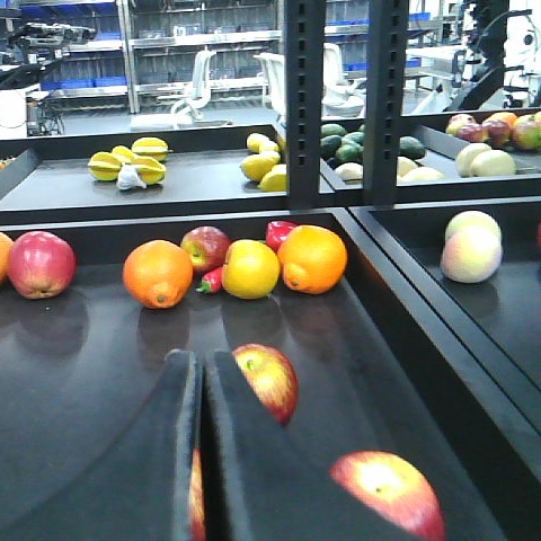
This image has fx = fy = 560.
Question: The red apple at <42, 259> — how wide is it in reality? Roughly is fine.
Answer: 0.09 metres.

